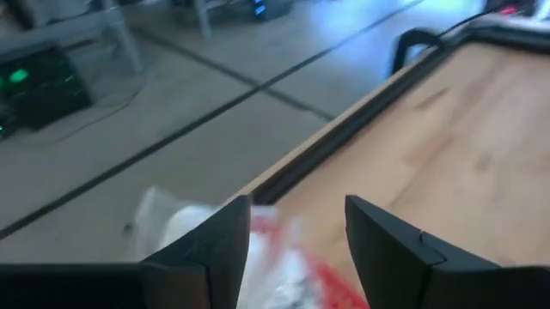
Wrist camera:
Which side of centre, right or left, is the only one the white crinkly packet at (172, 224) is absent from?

right

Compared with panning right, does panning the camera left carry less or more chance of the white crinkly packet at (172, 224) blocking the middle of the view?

more

